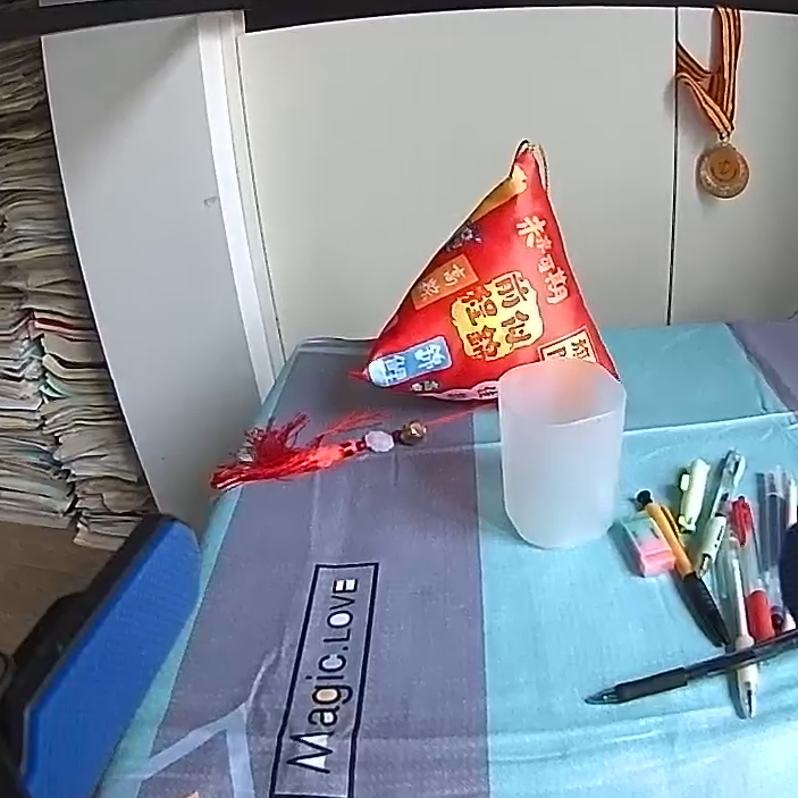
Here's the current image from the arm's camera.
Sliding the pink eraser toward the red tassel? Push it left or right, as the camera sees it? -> left
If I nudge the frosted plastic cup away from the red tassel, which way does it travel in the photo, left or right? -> right
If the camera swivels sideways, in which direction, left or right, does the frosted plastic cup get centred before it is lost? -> right
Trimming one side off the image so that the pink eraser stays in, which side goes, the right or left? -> left
